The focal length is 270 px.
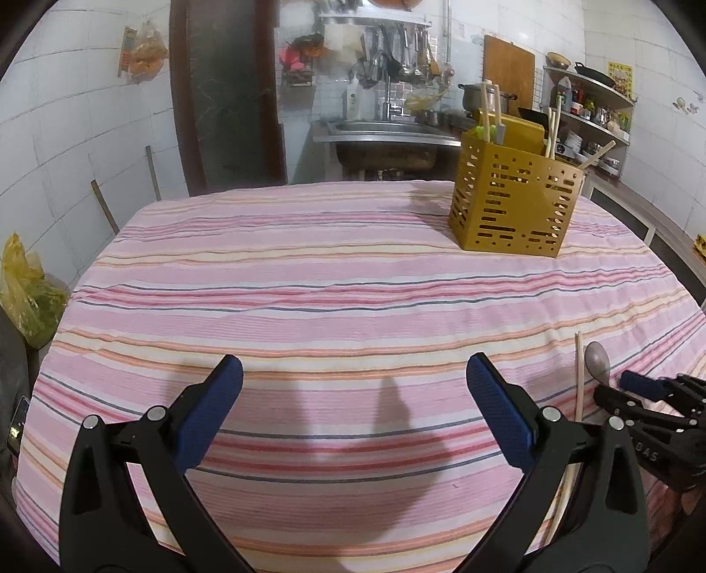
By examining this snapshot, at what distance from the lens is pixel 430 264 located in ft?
0.90

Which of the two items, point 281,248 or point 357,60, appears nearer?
point 281,248

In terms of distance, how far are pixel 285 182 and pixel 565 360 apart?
1641 millimetres

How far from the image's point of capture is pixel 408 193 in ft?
1.35

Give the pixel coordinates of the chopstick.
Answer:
[578, 383]

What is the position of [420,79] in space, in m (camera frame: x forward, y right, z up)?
(1.151, 0.366, 1.094)

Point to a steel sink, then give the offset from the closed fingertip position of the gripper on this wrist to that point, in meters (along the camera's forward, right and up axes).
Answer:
[388,136], offset (0.770, 0.133, 0.564)

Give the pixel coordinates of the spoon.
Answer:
(597, 359)

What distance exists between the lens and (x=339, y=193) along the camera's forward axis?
41.1 centimetres

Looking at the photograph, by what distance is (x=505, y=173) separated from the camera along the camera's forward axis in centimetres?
24.2

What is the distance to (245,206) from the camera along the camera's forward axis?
376 millimetres

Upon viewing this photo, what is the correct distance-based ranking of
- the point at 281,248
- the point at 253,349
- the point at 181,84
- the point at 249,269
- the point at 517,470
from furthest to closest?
1. the point at 181,84
2. the point at 281,248
3. the point at 249,269
4. the point at 253,349
5. the point at 517,470

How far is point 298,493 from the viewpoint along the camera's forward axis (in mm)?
114

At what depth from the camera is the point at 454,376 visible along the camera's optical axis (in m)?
0.17

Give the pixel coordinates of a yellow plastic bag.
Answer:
[24,290]

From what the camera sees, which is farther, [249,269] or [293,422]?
[249,269]

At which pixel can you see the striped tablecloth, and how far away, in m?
[308, 282], 0.250 m

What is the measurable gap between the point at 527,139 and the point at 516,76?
166.6cm

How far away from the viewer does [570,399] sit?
0.14m

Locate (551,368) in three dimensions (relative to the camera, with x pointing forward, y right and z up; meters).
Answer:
(0.170, 0.162, -0.072)

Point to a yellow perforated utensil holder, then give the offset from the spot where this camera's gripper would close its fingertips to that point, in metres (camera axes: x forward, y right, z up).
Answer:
[514, 204], offset (0.132, 0.184, 0.121)

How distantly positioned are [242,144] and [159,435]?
1.66 meters

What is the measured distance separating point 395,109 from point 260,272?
1398 mm
